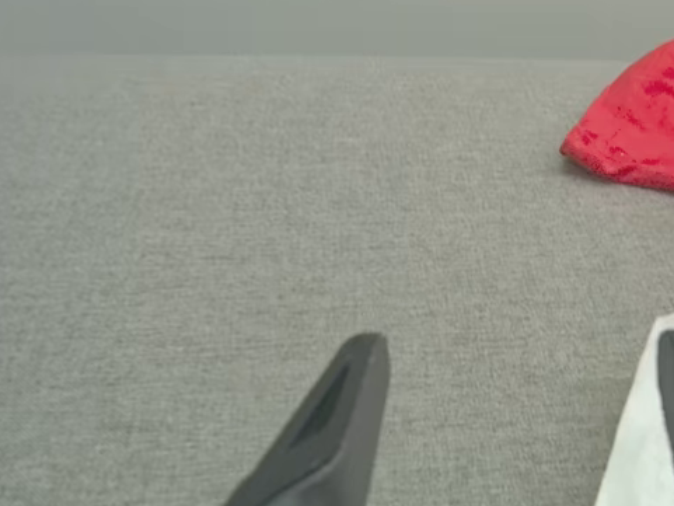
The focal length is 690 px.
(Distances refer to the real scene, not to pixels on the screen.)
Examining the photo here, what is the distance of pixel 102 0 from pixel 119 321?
509 millimetres

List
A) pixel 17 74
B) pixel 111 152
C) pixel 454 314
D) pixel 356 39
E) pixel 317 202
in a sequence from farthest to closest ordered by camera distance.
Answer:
pixel 356 39 > pixel 17 74 > pixel 111 152 > pixel 317 202 > pixel 454 314

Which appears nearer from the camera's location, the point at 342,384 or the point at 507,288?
the point at 342,384

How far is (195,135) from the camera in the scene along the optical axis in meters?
0.319

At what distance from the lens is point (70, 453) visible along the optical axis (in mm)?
192

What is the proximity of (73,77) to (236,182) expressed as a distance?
0.480ft

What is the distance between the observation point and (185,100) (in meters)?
0.351

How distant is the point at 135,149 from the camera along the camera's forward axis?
0.311 meters

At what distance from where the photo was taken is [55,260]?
25.5cm

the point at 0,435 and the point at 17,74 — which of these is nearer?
the point at 0,435

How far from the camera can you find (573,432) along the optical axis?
0.179 meters

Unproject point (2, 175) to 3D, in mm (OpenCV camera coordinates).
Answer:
(-127, -29, 302)

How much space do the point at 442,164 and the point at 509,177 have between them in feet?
0.094

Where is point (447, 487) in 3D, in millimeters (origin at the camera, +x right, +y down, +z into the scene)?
(28, 60, 171)

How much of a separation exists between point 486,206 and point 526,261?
1.39 inches

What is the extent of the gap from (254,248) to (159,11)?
472 millimetres

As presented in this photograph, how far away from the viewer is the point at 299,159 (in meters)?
0.296

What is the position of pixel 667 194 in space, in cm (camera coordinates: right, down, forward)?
(13.2, -2.5, 26.0)

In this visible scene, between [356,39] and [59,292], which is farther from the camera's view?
[356,39]

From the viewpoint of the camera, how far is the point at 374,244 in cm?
24.7

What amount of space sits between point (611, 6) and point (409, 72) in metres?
0.323

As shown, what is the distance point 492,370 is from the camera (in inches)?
7.79

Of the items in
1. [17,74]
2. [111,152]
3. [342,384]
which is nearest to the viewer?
[342,384]
